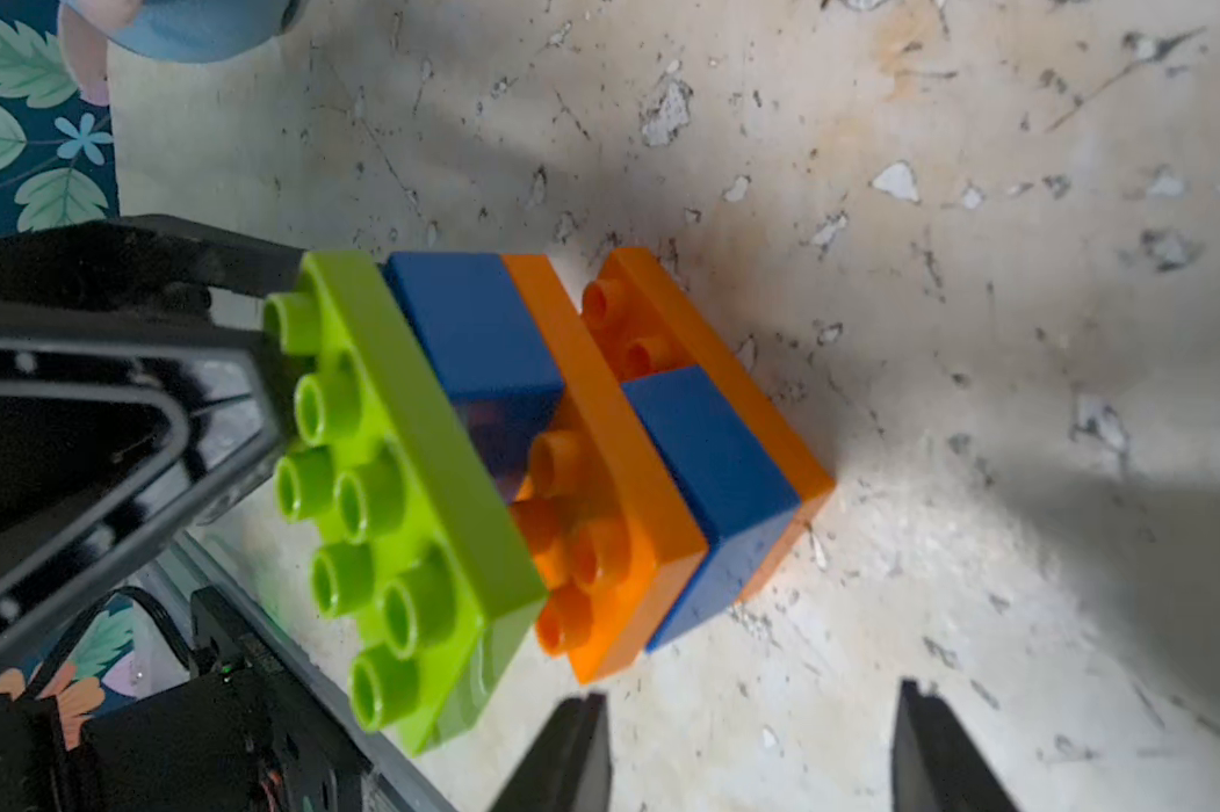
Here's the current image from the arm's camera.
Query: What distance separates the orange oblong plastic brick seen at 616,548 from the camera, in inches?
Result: 4.2 inches
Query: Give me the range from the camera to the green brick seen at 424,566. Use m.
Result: 0.093 meters
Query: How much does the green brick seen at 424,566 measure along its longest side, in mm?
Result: 65 millimeters
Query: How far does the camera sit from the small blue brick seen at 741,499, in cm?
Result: 11.9 centimeters
